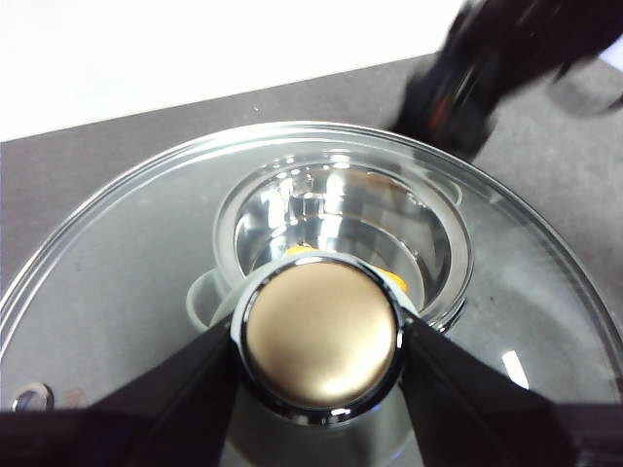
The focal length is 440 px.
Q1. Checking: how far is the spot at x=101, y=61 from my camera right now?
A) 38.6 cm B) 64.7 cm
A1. B)

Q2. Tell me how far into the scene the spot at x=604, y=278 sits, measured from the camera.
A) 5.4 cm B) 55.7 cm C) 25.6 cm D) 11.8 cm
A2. B)

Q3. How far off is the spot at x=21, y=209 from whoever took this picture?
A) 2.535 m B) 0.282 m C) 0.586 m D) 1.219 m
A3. C)

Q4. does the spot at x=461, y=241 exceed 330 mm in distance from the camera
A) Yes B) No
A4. A)

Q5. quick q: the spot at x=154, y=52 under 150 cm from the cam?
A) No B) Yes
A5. B)

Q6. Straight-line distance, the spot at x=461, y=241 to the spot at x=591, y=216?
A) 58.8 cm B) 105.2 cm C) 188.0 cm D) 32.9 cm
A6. D)

